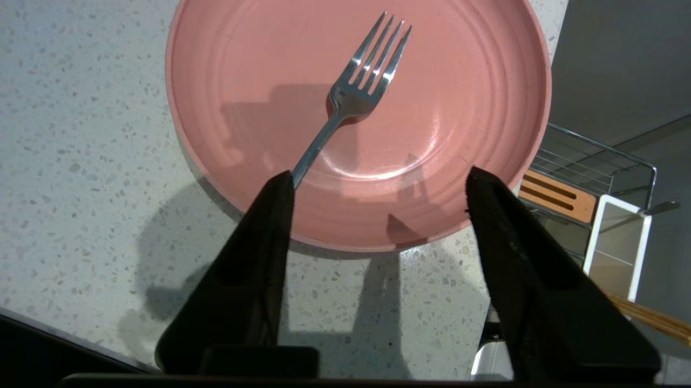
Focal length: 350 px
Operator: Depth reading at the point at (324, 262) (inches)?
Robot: From the lens, the point at (324, 262) is about 7.5 in away.
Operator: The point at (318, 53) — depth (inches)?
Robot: Seen from the camera, the point at (318, 53) lies at a depth of 8.1 in.
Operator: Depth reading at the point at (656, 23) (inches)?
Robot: The camera is separated from the point at (656, 23) by 17.2 in.
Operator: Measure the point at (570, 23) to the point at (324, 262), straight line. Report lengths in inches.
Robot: The segment joining the point at (570, 23) and the point at (324, 262) has a length of 19.8 in.
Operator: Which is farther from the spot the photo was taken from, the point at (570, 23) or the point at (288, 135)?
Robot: Comparing how far the point at (570, 23) and the point at (288, 135) are from the camera, the farther is the point at (570, 23).
